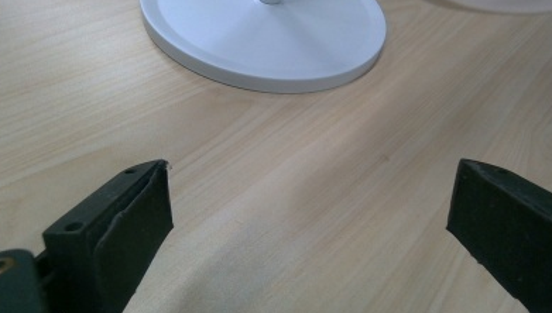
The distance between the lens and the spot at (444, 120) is 22.5 centimeters.
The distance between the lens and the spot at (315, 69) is 22.0 centimeters.
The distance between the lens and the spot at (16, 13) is 22.4 centimeters.
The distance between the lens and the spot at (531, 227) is 6.6 centimeters.
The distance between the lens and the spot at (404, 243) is 16.5 centimeters.
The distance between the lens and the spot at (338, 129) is 20.5 centimeters.
